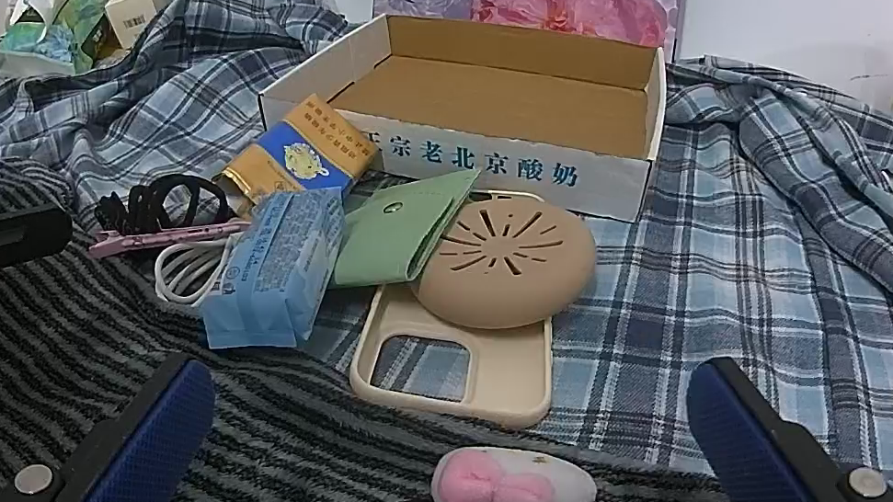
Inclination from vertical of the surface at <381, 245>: 69°
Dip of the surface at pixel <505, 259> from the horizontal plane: 12°
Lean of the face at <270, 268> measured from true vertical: 78°
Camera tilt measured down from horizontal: 36°
